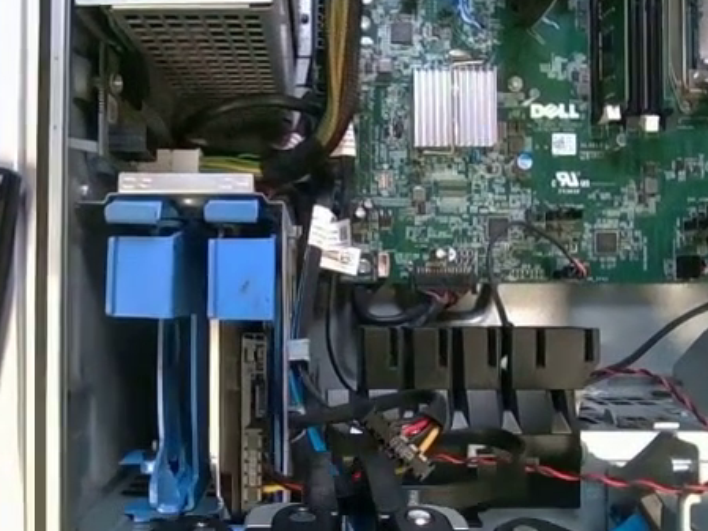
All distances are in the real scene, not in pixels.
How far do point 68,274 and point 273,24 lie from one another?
0.348 ft

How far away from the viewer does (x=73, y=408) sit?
0.190 meters

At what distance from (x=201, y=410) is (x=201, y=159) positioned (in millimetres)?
104

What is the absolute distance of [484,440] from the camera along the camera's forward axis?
0.253 metres

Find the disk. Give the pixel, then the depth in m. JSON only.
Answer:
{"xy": [249, 408], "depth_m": 0.202}

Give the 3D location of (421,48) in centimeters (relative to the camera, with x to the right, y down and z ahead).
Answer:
(3.6, -11.9, 34.6)

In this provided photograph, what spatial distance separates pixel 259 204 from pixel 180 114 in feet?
0.352

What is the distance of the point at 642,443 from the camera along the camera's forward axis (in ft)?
0.865

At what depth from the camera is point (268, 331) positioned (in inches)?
8.06

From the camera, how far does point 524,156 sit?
13.37 inches

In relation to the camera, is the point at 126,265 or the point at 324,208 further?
the point at 324,208

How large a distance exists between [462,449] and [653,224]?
7.18 inches

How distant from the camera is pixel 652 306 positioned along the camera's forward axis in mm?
359

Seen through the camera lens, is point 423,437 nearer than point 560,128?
Yes

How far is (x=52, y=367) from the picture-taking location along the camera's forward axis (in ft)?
0.590

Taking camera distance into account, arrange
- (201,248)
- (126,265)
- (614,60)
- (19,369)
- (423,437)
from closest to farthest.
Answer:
(126,265), (201,248), (423,437), (614,60), (19,369)

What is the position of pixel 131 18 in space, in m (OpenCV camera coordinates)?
(-0.073, -0.082, 0.200)

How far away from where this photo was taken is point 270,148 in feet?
1.126
